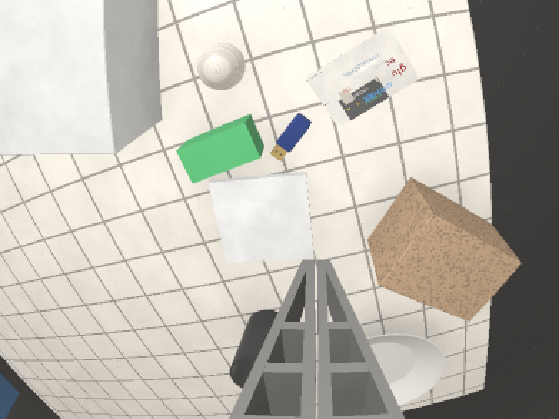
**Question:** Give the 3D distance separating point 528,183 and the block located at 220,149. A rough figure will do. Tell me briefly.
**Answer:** About 1260 millimetres, straight-line.

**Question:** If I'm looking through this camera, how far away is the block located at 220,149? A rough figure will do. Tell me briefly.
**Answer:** The camera is 310 millimetres from the block located at 220,149.

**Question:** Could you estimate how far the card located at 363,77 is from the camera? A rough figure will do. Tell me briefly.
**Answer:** The card located at 363,77 sits about 302 millimetres away.

